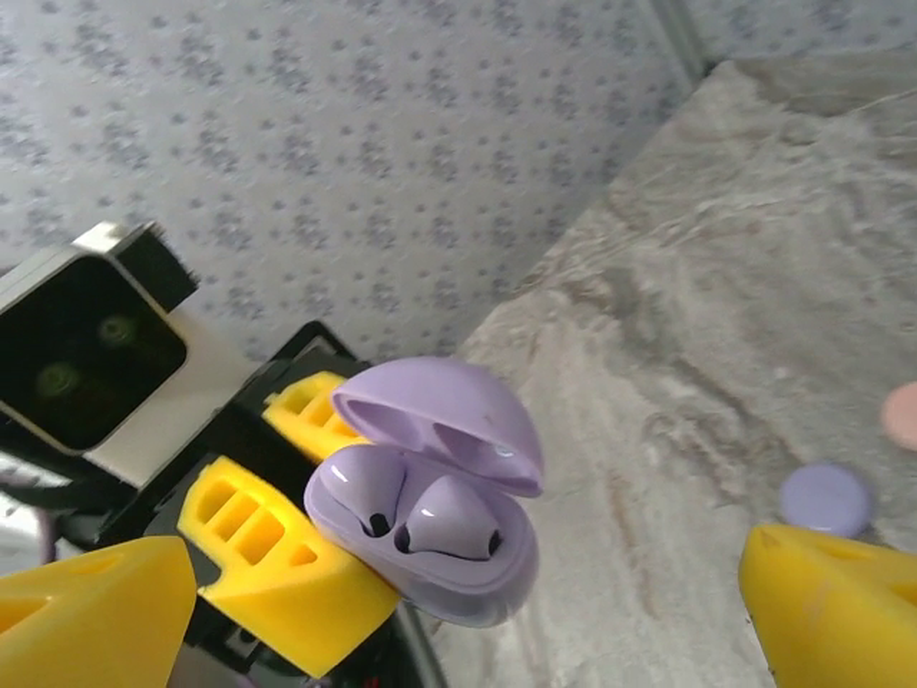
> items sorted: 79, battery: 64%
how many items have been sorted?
79 items
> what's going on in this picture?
a robot arm with yellow gripper fingers is holding up a small purple case over a marbled surface, with flowery wallpaper behind it.
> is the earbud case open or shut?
the earbud case is open.
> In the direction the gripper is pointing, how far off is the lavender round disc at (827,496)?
The lavender round disc at (827,496) is 19.8 cm ahead.
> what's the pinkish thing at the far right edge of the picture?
a pink round disc, partly cut off
